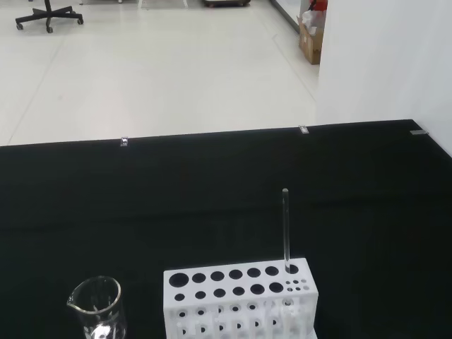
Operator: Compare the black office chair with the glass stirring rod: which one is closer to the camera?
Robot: The glass stirring rod
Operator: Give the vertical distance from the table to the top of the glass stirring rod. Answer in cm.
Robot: 23.6 cm
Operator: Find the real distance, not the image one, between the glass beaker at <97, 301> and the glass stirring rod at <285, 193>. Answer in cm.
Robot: 33.3 cm
